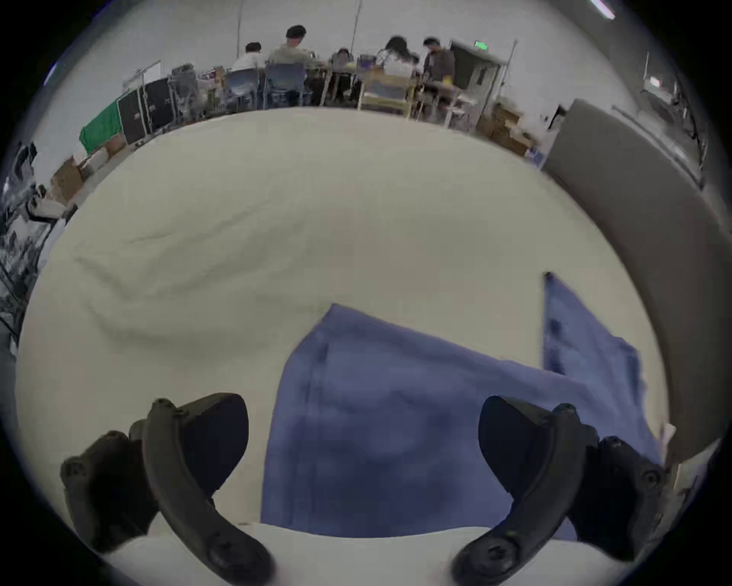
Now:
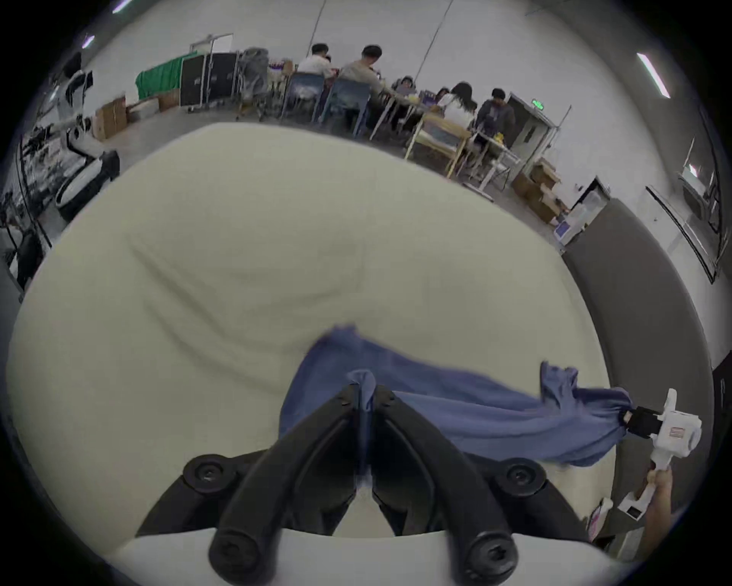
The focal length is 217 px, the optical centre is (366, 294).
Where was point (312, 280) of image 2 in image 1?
[214, 223]
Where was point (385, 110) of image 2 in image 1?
[325, 85]
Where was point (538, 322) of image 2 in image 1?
[539, 222]
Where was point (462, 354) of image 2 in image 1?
[443, 262]
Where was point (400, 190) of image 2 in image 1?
[334, 128]
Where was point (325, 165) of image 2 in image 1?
[249, 131]
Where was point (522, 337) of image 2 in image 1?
[526, 238]
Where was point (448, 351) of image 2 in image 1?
[418, 261]
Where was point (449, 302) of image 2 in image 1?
[408, 205]
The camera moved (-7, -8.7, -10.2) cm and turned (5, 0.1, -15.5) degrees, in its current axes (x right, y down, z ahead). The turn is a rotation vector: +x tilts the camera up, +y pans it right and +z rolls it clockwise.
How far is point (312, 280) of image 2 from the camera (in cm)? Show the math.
Same point in image 1: (214, 223)
Lens distortion: too large to triangulate
Depth ≈ 31.3 cm
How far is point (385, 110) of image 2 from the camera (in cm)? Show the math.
Same point in image 1: (325, 85)
Lens distortion: too large to triangulate
Depth ≈ 217.1 cm
